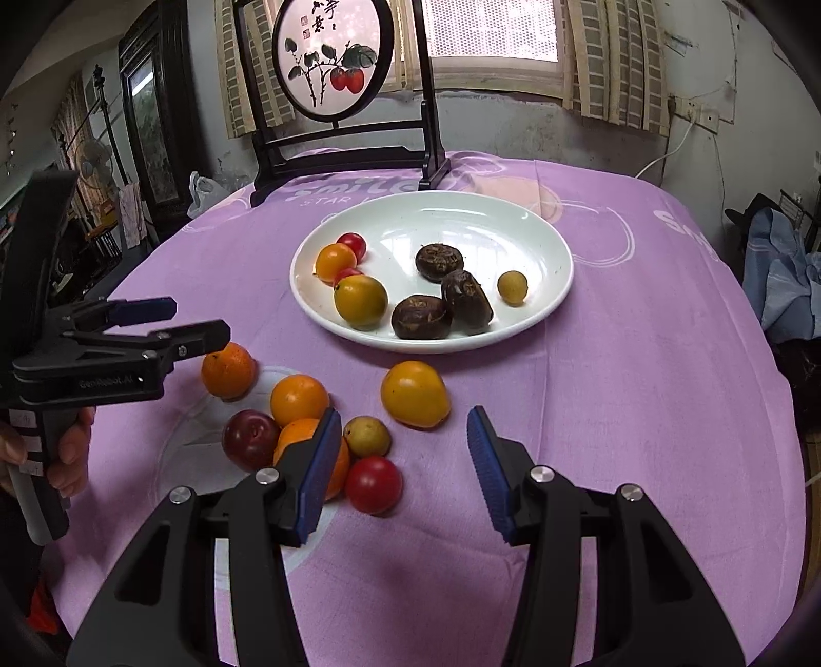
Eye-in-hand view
<question>How wide do my fingers need to spread to hold the small yellow fruit at pixel column 414, row 392, in cm? Use a full sentence.</question>
<answer>Edge to edge, the small yellow fruit at pixel column 414, row 392 spans 3.6 cm.</answer>
<question>How distant is the small yellow fruit at pixel column 414, row 392 from the dark brown round fruit at pixel column 420, row 318, in cm? Use a full sentence.</question>
<answer>The direct distance between the dark brown round fruit at pixel column 420, row 318 and the small yellow fruit at pixel column 414, row 392 works out to 5.8 cm.</answer>
